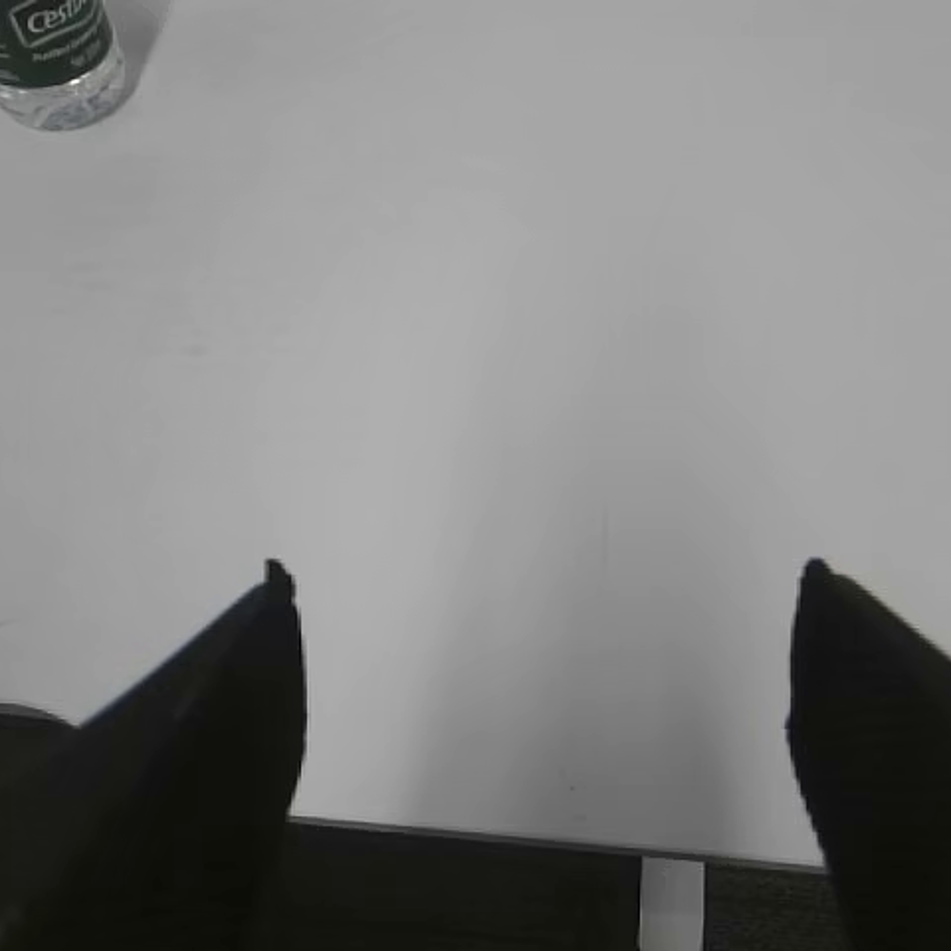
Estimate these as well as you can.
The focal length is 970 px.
Compute the distance from the fingertips to the bottle. Tell me briefly.
Something like 14.6 inches.
